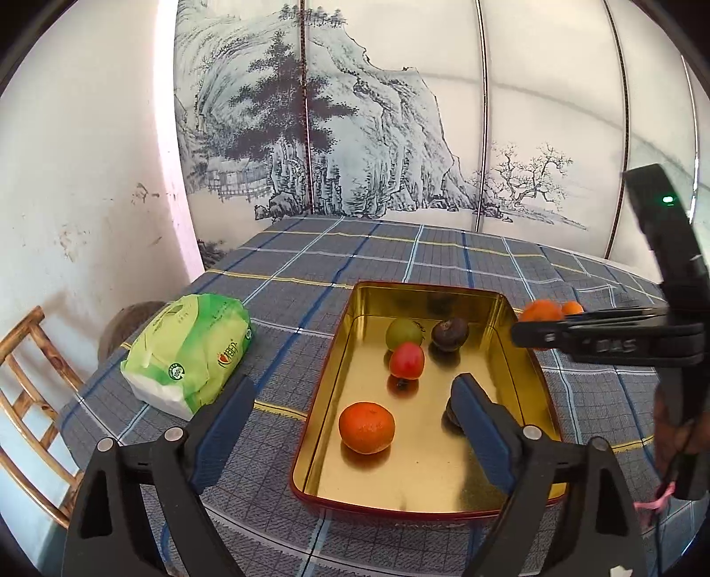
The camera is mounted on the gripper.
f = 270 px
the red tomato aperture needed (millimetres): 31
distance from the red tomato near <408, 357> to the tray near <430, 476> (millimetres): 105
nearer the camera, the tray or the red tomato: tray
